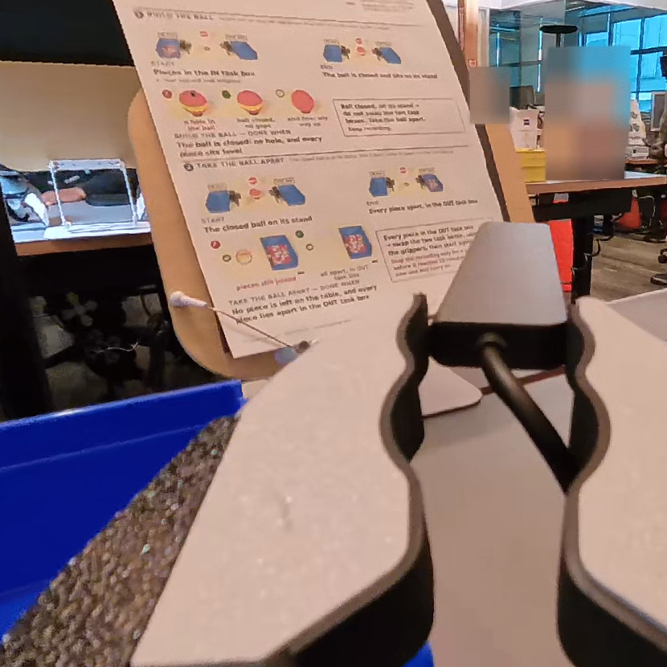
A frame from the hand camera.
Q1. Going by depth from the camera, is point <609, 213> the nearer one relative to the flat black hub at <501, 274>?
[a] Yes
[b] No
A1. [b]

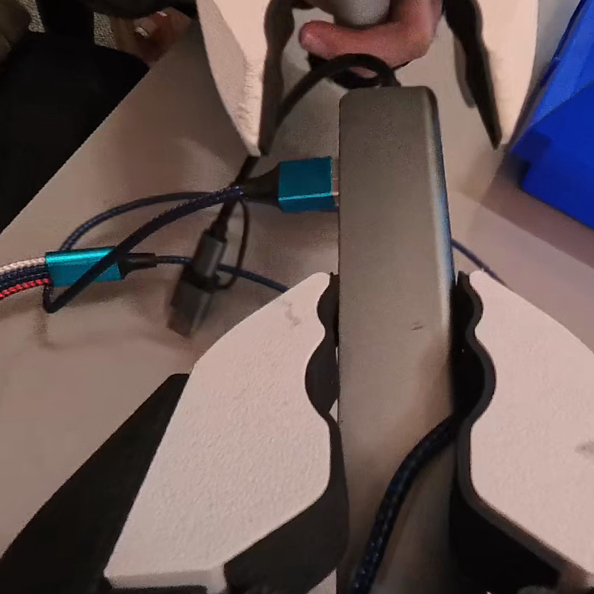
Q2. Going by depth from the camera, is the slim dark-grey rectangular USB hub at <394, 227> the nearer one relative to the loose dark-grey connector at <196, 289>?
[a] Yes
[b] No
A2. [a]

